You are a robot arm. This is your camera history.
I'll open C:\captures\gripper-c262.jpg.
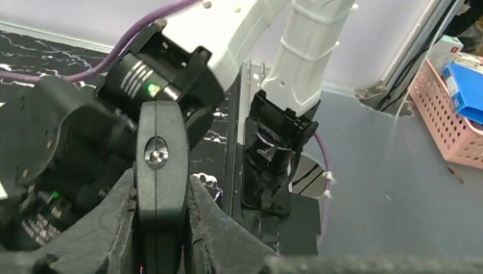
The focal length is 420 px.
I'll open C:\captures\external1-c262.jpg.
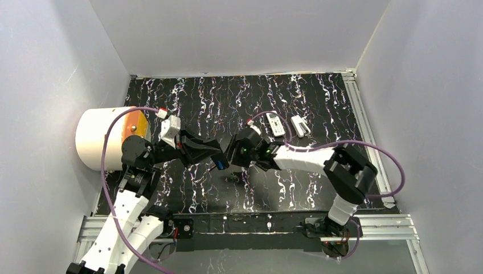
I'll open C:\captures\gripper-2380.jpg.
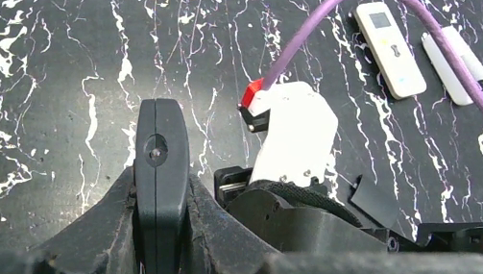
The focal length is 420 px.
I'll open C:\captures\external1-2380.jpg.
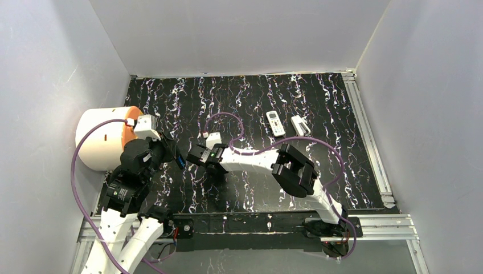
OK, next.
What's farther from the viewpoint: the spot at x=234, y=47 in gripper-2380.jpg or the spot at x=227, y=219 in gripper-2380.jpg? the spot at x=234, y=47 in gripper-2380.jpg
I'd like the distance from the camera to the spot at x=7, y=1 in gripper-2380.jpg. 0.392 m
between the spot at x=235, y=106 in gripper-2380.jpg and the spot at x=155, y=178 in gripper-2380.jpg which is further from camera the spot at x=235, y=106 in gripper-2380.jpg
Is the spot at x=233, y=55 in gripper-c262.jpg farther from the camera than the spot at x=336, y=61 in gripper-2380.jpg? no
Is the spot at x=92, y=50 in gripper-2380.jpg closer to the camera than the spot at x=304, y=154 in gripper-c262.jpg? yes
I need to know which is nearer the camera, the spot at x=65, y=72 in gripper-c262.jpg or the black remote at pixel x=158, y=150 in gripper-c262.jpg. the black remote at pixel x=158, y=150 in gripper-c262.jpg
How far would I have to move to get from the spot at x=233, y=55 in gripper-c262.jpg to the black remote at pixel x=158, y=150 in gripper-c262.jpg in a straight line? 0.219 m
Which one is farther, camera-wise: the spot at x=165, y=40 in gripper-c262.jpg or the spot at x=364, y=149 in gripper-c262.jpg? the spot at x=364, y=149 in gripper-c262.jpg
